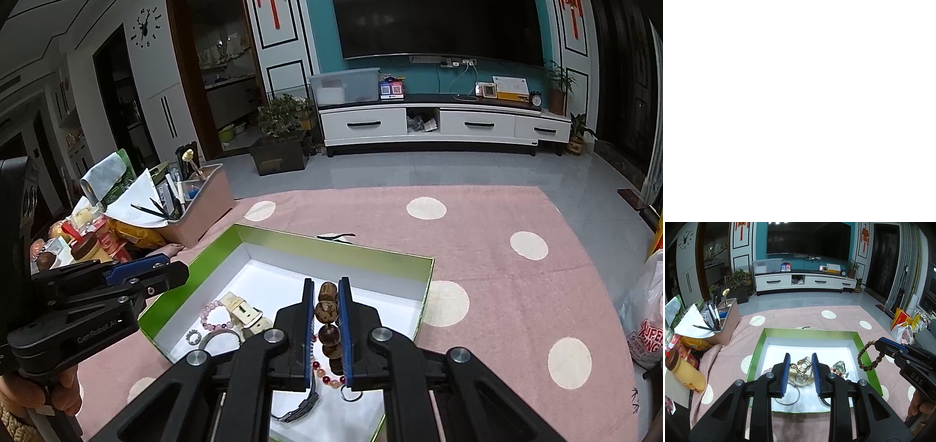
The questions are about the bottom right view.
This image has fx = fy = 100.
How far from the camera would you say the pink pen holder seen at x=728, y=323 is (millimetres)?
Roughly 311 millimetres from the viewpoint.

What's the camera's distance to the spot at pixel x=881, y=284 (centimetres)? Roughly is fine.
Somewhere near 199 centimetres.

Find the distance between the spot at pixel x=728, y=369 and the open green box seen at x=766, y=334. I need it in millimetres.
roughly 164 millimetres

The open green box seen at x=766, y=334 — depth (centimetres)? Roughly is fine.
Estimated at 29 centimetres.

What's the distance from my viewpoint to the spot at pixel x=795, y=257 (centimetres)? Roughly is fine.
Its depth is about 162 centimetres.

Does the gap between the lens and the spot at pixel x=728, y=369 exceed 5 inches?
Yes.

